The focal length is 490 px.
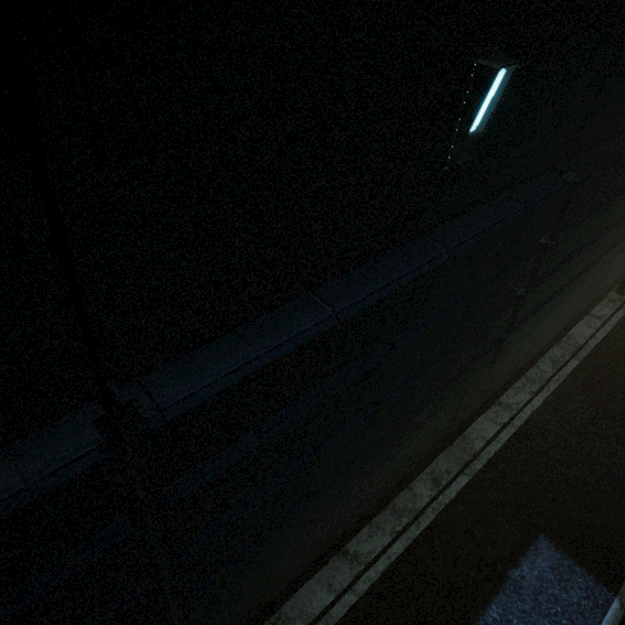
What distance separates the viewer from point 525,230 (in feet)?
18.9

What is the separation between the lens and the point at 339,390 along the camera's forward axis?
4.54 metres

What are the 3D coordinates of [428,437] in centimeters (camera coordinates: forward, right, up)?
(897, 215, -229)

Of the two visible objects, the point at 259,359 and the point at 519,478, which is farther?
the point at 519,478

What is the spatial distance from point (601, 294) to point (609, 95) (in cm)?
1025

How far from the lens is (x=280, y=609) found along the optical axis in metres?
7.55

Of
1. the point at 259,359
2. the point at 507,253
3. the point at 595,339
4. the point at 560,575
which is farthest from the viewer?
the point at 595,339

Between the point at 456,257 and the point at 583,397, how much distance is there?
8.57 m

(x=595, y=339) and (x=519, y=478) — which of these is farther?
(x=595, y=339)

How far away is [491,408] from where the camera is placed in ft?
35.6

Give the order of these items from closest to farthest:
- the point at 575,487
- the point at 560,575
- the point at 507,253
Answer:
1. the point at 507,253
2. the point at 560,575
3. the point at 575,487

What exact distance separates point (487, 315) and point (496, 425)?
487 cm

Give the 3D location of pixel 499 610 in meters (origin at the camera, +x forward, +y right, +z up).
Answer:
(7.77, 2.98, -4.72)

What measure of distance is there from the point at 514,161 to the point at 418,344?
2.16 metres

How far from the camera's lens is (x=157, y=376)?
10.3ft

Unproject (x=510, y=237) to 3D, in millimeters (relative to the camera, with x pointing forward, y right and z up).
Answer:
(5528, 2277, 857)

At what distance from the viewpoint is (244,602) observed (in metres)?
6.71

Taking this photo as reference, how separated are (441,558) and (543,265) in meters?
5.15

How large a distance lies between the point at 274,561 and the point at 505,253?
503 centimetres

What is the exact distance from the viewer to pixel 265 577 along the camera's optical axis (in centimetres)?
674

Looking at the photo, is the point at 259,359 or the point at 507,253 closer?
the point at 259,359

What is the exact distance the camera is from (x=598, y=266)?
34.5ft

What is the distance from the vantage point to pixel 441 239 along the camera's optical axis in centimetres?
472
